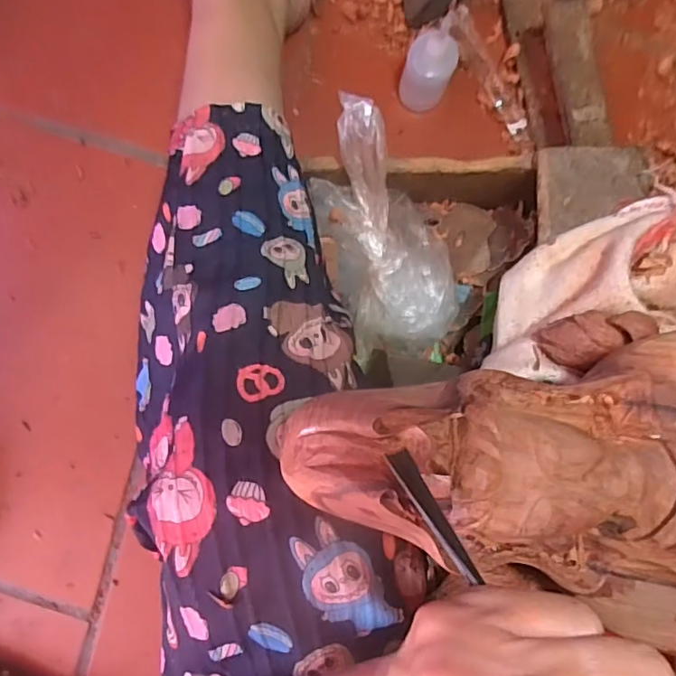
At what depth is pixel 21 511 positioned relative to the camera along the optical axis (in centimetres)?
45.3

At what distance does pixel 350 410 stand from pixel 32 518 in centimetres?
41.0

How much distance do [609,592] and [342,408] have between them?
0.485 ft

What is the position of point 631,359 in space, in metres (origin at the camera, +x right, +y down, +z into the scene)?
(0.121, 0.013, 0.254)

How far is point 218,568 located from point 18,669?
1.270ft

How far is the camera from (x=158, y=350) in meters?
0.292

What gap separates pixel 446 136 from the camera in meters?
0.502

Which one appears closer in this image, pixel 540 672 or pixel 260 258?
pixel 540 672

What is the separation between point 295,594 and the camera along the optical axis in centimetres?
20.8

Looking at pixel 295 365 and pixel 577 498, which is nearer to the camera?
pixel 577 498

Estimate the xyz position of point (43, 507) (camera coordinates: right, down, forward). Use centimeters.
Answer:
(-26.7, 15.5, 45.6)

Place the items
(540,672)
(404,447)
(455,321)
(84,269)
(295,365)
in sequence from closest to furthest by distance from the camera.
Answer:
(540,672) → (404,447) → (295,365) → (455,321) → (84,269)

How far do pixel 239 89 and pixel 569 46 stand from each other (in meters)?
0.238

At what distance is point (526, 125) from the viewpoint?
49.4 centimetres

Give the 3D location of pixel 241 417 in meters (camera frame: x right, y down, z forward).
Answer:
(-0.041, 0.035, 0.226)

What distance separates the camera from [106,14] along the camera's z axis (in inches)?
19.39

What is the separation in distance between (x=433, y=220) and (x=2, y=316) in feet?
1.199

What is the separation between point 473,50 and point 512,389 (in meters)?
0.357

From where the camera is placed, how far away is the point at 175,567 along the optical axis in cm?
20.8

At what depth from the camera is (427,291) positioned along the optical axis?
39.3 cm

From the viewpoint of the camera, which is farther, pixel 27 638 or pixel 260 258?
pixel 27 638

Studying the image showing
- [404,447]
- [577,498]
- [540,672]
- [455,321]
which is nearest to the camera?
[540,672]

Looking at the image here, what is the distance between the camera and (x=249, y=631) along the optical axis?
0.684ft
